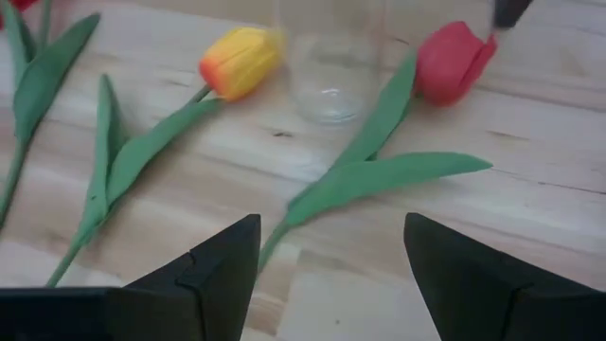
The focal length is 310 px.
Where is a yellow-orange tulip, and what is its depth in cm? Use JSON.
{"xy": [239, 59], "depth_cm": 16.2}
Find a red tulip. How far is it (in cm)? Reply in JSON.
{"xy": [454, 62], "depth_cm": 14.3}
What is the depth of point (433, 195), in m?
0.157
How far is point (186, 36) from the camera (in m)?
0.208
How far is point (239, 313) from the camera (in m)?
0.083
